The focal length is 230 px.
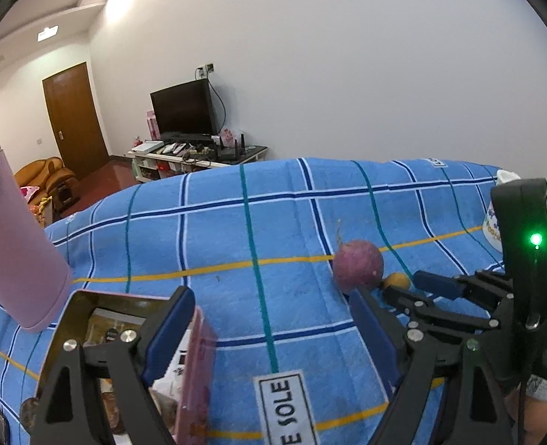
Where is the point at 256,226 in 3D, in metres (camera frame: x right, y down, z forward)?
(-0.019, 0.004, 0.249)

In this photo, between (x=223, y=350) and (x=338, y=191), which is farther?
(x=338, y=191)

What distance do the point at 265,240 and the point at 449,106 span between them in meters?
1.171

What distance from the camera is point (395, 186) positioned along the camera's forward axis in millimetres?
268

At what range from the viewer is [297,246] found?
0.785 ft

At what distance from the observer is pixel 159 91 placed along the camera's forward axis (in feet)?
5.059

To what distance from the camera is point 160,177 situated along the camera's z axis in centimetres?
190.3

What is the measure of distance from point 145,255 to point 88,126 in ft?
14.085

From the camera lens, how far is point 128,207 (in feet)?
0.849

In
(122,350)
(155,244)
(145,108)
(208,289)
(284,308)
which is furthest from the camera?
(145,108)

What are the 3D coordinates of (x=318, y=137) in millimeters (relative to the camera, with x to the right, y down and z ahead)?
(272, -509, 1280)

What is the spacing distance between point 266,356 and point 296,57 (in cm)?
137.5

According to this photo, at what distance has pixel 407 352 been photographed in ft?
0.206

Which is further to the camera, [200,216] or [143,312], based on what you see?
[200,216]

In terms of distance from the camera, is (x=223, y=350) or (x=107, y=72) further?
(x=107, y=72)

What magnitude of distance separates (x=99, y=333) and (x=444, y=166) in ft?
1.690

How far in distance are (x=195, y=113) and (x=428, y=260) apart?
1.727 m

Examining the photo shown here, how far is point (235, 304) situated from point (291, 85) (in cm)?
132.3

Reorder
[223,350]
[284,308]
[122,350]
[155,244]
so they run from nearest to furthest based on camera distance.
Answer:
[122,350] < [223,350] < [284,308] < [155,244]

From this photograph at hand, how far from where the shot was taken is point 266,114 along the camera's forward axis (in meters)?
1.368

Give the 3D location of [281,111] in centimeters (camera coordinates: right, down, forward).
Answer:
(5.2, -69.2, 130.5)

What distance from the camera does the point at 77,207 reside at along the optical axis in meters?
2.105

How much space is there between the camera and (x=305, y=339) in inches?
6.57
